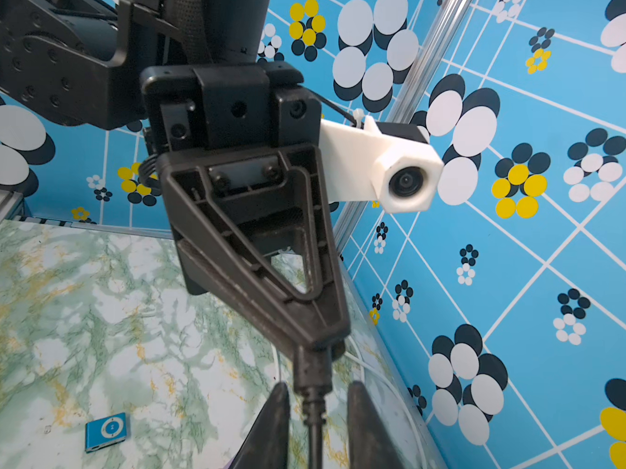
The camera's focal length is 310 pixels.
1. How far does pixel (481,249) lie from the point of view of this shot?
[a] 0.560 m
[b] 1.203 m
a
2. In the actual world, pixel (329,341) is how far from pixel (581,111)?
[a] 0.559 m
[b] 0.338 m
a
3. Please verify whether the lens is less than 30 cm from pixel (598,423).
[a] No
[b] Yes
a
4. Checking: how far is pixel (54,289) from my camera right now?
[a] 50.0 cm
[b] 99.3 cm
a
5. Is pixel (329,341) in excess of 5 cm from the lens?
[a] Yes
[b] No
a
